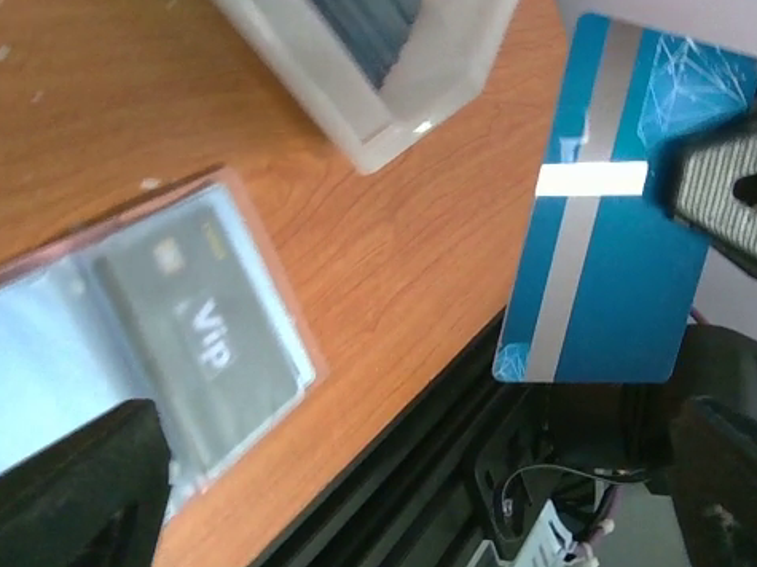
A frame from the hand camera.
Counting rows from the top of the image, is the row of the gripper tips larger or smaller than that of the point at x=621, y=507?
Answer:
smaller
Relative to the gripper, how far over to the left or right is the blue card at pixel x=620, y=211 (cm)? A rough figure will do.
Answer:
right 5
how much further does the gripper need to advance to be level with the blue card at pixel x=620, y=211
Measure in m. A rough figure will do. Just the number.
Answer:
0.06
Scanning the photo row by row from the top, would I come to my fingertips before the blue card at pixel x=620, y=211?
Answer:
no
